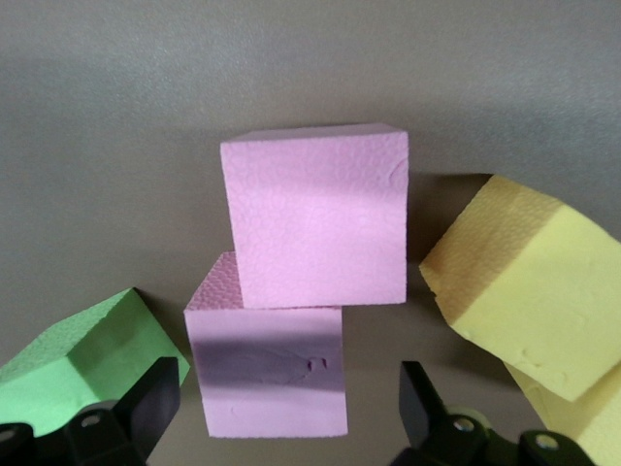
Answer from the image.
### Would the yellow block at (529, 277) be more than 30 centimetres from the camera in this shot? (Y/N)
N

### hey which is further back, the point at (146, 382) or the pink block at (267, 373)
pink block at (267, 373)

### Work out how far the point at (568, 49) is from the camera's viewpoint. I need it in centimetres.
16

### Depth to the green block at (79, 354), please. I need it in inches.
6

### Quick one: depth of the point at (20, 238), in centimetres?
20

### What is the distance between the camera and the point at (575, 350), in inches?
6

